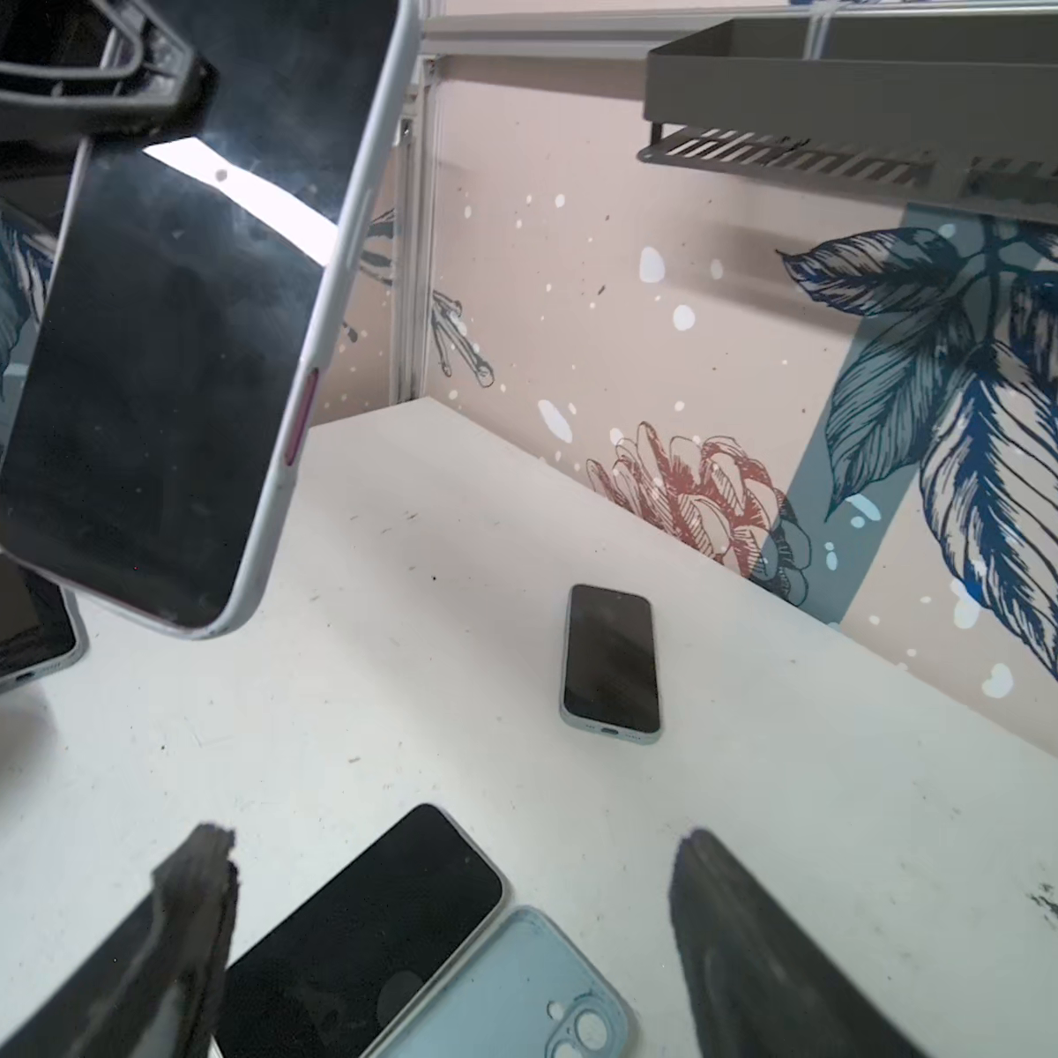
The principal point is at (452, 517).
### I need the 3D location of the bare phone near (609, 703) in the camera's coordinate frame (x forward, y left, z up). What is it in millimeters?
(439, -113, -127)

